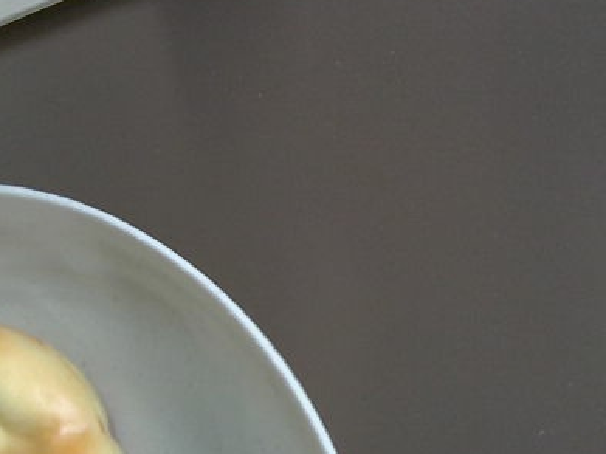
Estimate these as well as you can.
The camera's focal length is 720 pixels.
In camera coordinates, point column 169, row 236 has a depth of 371 mm.
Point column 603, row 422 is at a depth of 300 mm.
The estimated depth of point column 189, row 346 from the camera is 193 mm.
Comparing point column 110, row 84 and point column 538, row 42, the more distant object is point column 110, row 84.
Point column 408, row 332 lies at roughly 329 mm from the camera.
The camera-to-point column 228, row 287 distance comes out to 358 mm.
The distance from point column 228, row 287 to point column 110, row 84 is 127 mm.
